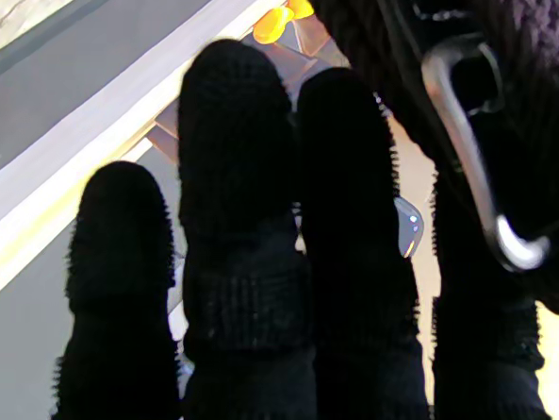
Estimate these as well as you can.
- In terms of distance to the camera, which is greater: point (30, 171) or point (538, 54)?
- point (30, 171)
- how far away is point (70, 78) from the camera in this shot
(in cm)
- 47.9 centimeters
- Depth check: which is nearer the camera, point (22, 140) or point (460, 19)?
- point (460, 19)
- State how much farther from the camera point (89, 16) is than point (360, 294). (in cm)
- 40.5 centimeters
